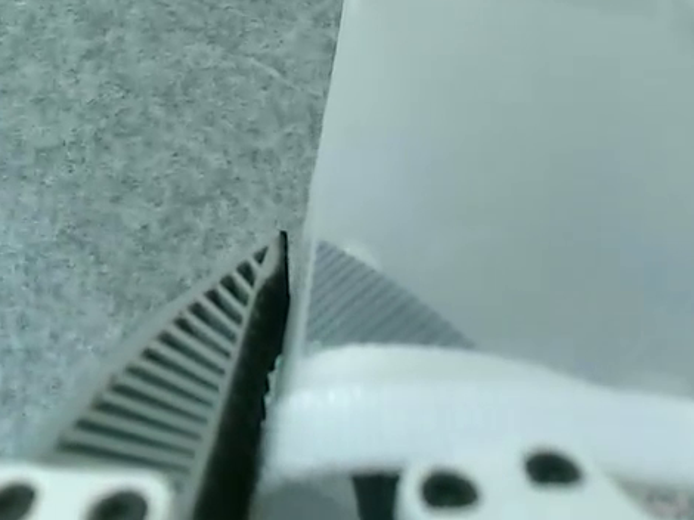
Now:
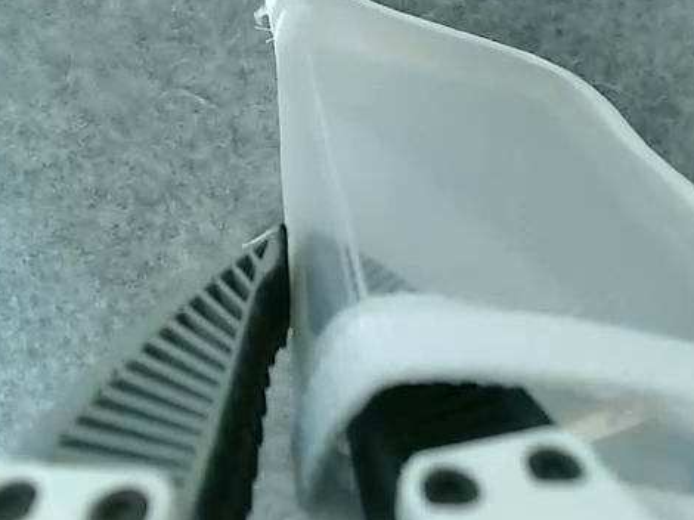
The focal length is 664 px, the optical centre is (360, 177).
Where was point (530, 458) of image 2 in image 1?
on the gripper
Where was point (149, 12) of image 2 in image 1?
out of view
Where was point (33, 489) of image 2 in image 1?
on the gripper
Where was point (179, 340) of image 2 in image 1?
on the gripper
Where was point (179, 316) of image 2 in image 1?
on the gripper
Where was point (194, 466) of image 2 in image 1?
on the gripper
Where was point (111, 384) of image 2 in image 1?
on the gripper
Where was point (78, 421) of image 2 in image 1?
on the gripper
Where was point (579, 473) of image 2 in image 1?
on the gripper
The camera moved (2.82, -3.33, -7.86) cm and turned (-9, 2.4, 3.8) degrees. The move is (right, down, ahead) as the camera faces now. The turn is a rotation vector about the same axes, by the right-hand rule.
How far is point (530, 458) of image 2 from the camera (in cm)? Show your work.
Match in image 1: it moves with the camera, so can't triangulate
Estimated depth ~ 7.4 cm
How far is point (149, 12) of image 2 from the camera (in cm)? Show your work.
Match in image 1: out of view, so can't triangulate
Estimated depth ~ 29.9 cm
